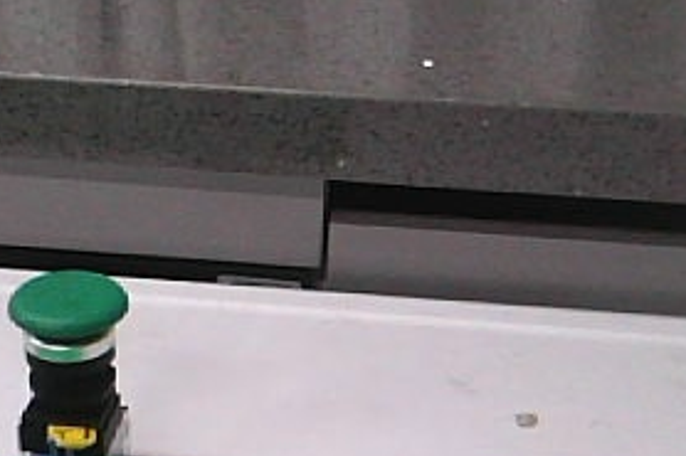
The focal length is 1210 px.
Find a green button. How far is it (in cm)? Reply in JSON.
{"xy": [65, 304], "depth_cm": 38.7}
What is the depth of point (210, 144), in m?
0.525
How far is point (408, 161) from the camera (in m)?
0.516
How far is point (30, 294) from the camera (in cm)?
39.1
